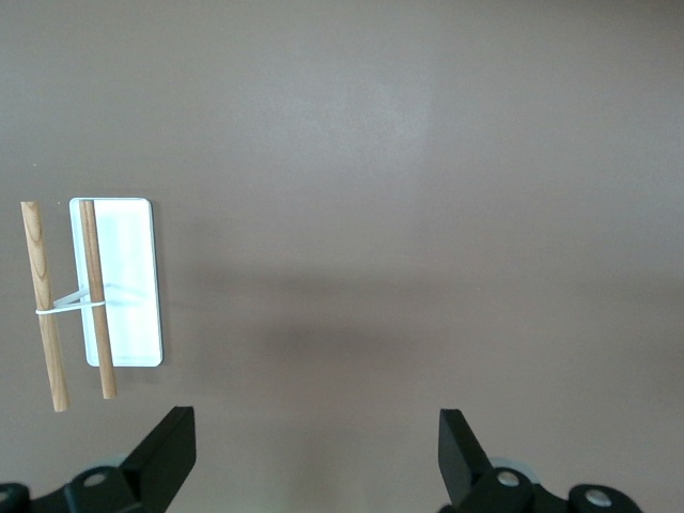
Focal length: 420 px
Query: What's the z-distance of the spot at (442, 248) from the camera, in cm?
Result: 57.3 cm.
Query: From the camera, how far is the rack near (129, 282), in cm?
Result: 57.5 cm.
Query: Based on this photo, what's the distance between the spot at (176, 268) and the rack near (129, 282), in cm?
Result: 6.9 cm.
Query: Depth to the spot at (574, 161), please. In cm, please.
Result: 55.3 cm.
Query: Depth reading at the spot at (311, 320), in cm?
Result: 59.0 cm.
